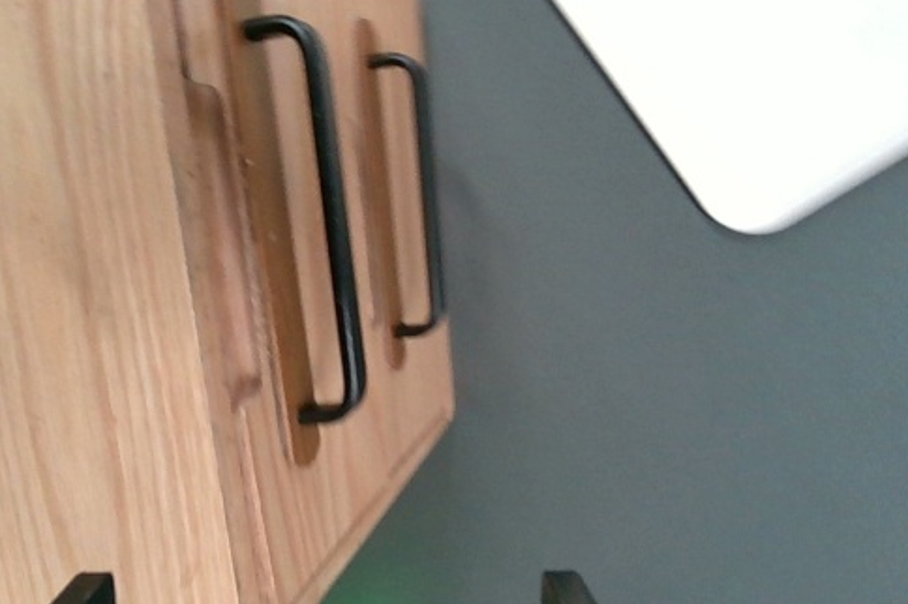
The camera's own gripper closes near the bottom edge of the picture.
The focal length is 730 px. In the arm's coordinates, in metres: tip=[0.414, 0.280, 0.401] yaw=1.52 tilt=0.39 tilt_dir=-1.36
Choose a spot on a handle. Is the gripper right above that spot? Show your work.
Handle: at (259, 27)
Going straight down, the gripper lands at: (566, 284)
Error right in the image: about -0.088 m
Error up in the image: about 0.142 m
Image right, in the arm's axes = (cos(yaw), sin(yaw)) = (cos(1.52), sin(1.52)) = (0.051, 0.999)
Image up, in the arm's axes = (-sin(yaw), cos(yaw)) = (-0.999, 0.051)
Move = error right * image right + error up * image up = -0.088 * (0.051, 0.999) + 0.142 * (-0.999, 0.051) = (-0.146, -0.081) m
Target = tip + move = (0.414, 0.280) + (-0.146, -0.081) = (0.268, 0.199) m
Length of the move = sqrt((-0.146)^2 + (-0.081)^2) = 0.167 m
Lined up (within 0.02 m)? 0.167 >= 0.02, so no
